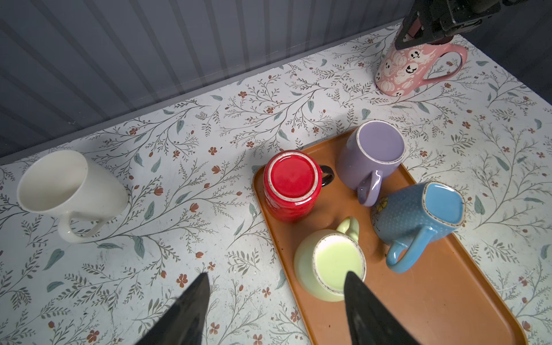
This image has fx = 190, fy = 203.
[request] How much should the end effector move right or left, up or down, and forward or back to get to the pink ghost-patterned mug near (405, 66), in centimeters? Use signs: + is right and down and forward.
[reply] [25.3, -9.2, 35.3]
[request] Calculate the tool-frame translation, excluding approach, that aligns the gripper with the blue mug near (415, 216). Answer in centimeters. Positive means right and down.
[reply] [17.4, 6.5]
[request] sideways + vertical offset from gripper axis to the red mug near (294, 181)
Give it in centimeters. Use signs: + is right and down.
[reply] [2.7, 4.1]
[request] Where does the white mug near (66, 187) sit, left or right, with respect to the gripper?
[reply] left
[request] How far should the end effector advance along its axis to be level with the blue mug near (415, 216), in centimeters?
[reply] 12.8
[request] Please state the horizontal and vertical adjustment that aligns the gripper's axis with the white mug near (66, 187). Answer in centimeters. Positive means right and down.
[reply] [-31.8, 6.4]
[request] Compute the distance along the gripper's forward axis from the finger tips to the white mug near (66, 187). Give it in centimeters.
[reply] 19.7
